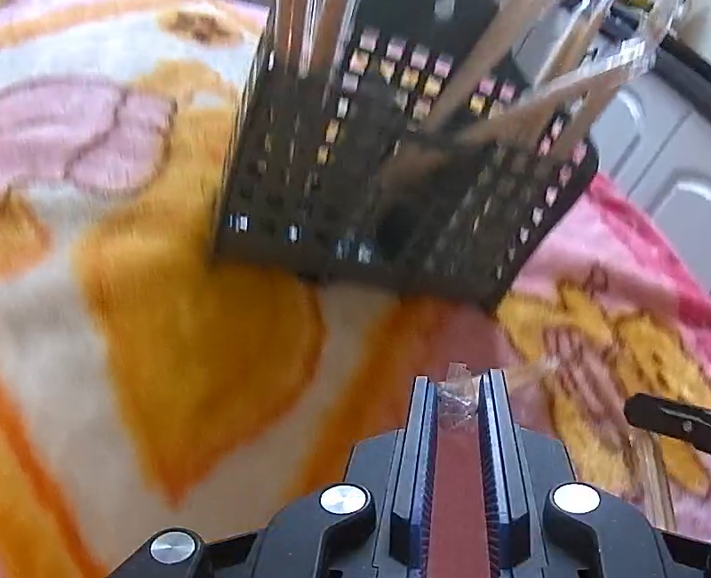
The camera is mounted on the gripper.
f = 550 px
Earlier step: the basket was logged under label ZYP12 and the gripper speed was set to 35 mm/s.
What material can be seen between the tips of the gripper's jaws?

Clear, crinkly plastic

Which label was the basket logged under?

The basket was logged under label ZYP12.

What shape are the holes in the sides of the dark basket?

Roughly square

camera to point 291,303 distance pls
Roughly is fine.

27 cm

What depth would a depth sensor at the camera report for the pink cartoon blanket at 6,252? Roughly is fine.

21 cm

i need the depth for point 459,85
Roughly is fine.

27 cm

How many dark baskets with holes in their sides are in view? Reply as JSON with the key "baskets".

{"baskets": 1}

